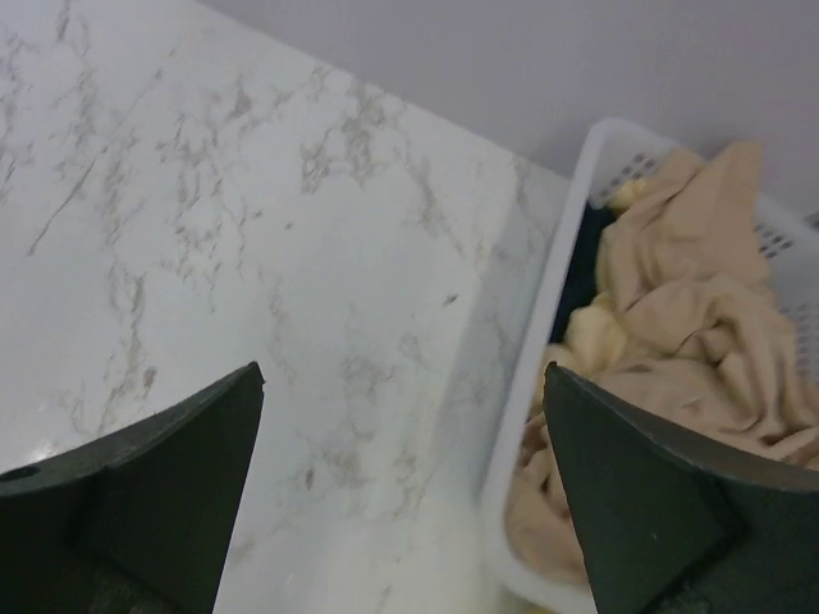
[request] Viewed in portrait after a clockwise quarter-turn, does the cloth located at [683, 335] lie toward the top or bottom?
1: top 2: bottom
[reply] 2: bottom
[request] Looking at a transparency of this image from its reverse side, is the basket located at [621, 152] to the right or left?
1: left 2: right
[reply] 1: left
